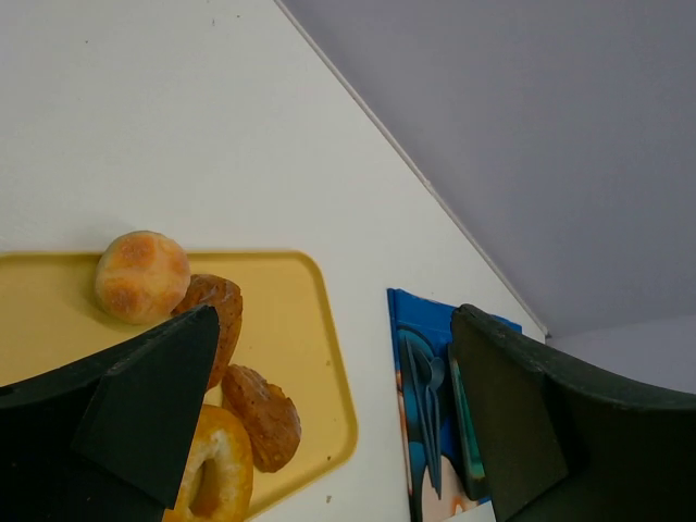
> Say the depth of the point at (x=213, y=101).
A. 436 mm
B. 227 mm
A
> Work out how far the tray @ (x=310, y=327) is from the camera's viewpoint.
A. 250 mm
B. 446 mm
B
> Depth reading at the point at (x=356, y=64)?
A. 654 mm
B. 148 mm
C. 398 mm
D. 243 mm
A
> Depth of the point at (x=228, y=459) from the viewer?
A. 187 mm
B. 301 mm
B
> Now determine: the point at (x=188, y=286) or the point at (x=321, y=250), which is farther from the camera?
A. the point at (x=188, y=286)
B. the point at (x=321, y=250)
B
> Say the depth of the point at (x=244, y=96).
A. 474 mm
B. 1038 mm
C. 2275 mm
A
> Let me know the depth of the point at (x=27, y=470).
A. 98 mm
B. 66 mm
B
